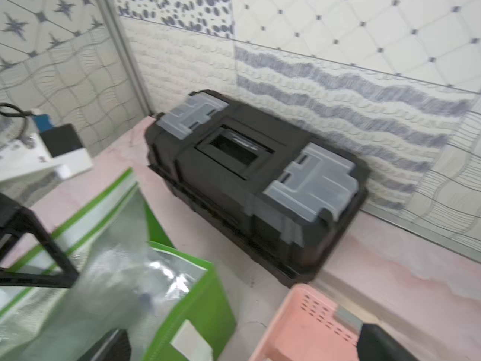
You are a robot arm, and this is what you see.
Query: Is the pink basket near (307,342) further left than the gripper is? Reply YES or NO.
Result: NO
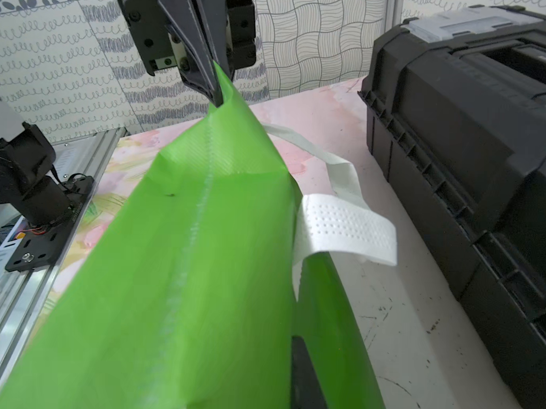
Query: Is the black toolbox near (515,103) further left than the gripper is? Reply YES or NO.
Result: NO
